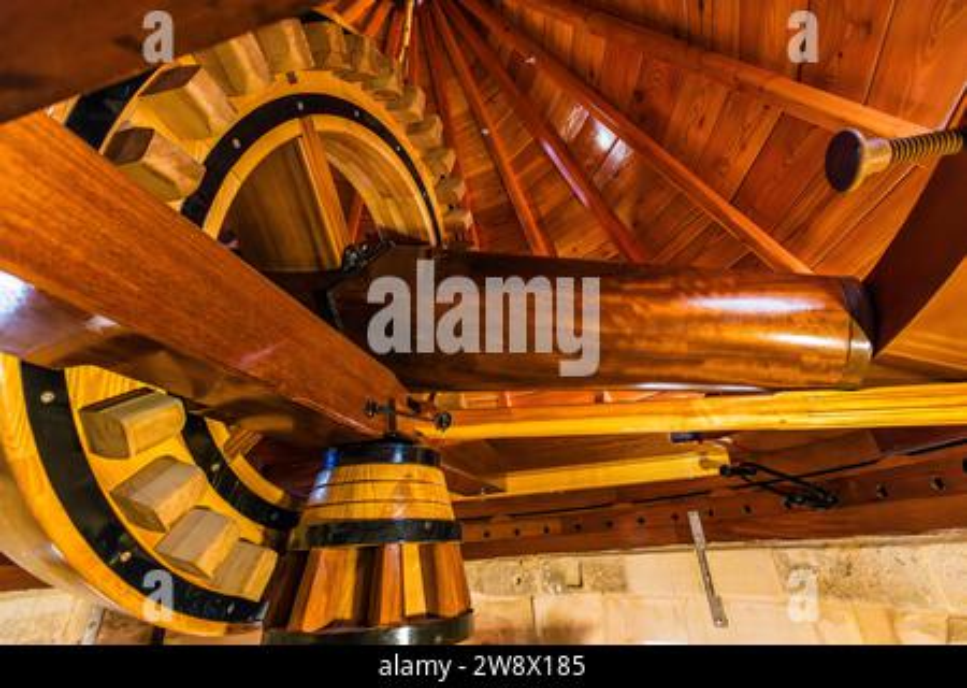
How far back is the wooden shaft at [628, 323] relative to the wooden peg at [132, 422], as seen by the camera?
0.42 metres
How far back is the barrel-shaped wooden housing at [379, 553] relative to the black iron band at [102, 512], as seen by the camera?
0.27 metres
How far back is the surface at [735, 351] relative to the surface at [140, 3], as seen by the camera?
1.10 metres
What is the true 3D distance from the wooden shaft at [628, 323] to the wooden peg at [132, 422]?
1.39 metres
